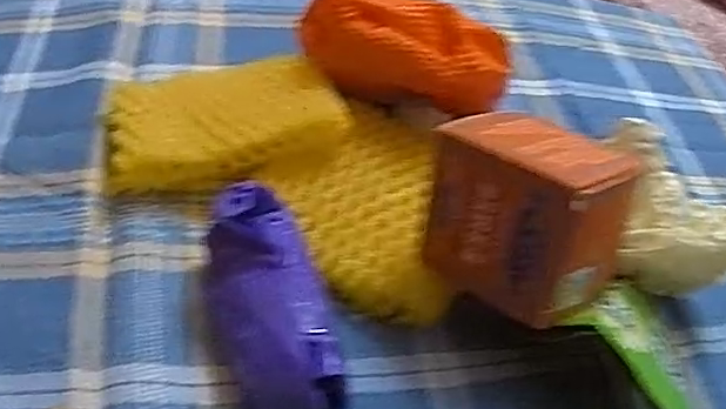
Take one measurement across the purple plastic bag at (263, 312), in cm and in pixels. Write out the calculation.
Real size ≈ 3.4 cm
Endpoints: (212, 332), (324, 289)
Size in pixels = sqrt((324 - 212)^2 + (332 - 289)^2) = 120 px
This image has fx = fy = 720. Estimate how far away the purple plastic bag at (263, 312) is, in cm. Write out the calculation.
Depth = focal length * real size / size in pixels = 720 * 3.4 / 120 = 20.4 cm
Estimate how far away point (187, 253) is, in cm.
22.7
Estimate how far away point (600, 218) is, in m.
0.19
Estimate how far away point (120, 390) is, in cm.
18.9
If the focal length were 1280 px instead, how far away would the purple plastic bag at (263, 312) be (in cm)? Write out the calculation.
Depth = focal length * real size / size in pixels = 1280 * 3.4 / 120 = 36.3 cm
